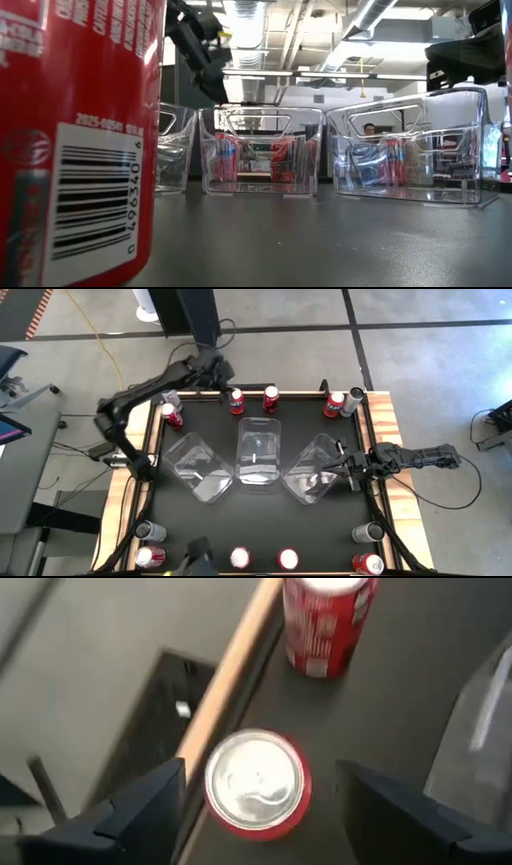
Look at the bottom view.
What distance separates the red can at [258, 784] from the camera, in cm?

19.6 centimeters

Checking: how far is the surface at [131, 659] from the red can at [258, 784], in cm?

120.7 centimeters

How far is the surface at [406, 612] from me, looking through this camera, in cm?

33.4 centimeters

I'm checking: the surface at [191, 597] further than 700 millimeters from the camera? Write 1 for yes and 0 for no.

1

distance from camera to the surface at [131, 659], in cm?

126.3 centimeters

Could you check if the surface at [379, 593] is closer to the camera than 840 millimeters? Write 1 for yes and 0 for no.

1

